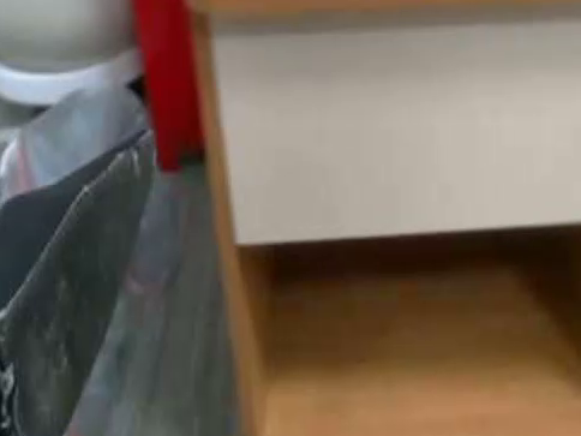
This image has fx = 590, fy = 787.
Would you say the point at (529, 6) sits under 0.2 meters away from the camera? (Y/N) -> N
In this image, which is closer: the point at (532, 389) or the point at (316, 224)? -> point at (316, 224)
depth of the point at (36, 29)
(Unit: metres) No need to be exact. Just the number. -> 0.98
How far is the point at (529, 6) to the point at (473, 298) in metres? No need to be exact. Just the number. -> 0.39
